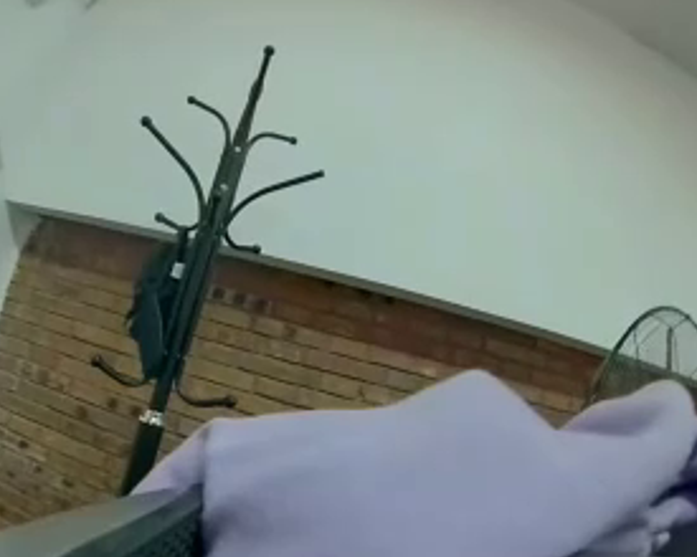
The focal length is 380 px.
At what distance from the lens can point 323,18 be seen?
1297 mm

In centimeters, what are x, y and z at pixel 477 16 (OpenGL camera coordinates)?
(58.2, 104.9, -146.6)

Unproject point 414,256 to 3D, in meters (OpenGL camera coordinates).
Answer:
(0.181, 0.059, -1.091)

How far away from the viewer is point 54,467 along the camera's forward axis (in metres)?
0.825

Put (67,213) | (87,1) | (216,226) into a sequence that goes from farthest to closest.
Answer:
1. (87,1)
2. (67,213)
3. (216,226)

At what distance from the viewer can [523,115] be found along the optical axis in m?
1.338

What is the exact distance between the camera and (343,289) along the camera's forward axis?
117.2cm

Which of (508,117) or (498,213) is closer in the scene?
(498,213)

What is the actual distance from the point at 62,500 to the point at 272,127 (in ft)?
4.328

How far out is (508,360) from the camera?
4.022 ft

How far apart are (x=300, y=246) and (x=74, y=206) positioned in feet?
2.238

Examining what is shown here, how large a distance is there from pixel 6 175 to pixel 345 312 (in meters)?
1.163

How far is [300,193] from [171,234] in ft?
1.255

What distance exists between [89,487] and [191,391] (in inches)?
17.20

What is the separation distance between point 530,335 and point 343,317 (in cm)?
62.5

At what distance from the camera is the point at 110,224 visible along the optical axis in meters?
0.963

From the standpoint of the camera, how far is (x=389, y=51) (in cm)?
129.9

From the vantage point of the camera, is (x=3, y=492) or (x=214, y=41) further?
(x=214, y=41)

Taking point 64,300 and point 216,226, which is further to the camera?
point 64,300

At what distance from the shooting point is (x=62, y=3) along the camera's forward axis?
0.989 meters

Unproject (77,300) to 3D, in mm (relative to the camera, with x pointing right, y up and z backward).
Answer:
(-831, -59, -983)

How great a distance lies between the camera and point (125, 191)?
96.6 centimetres

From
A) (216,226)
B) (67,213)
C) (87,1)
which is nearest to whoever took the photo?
(216,226)
